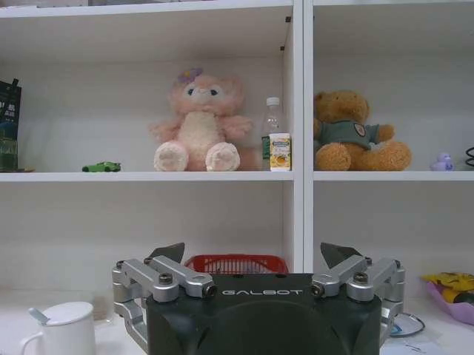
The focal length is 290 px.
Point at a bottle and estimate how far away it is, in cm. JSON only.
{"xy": [272, 118], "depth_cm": 69.1}
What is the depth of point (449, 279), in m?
0.715
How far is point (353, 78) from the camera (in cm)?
79.8
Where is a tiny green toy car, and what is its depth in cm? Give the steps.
Position in the image: (101, 167)
Opposite edges: (83, 166), (121, 166)
Apparent size = 121 − 83 = 38 px
Real size ≈ 8.1 cm
Depth = focal length × real size ÷ apparent size = 290 × 8.1 ÷ 38 = 61.8 cm
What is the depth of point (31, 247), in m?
0.856
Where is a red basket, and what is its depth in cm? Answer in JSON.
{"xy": [235, 263], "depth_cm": 81.2}
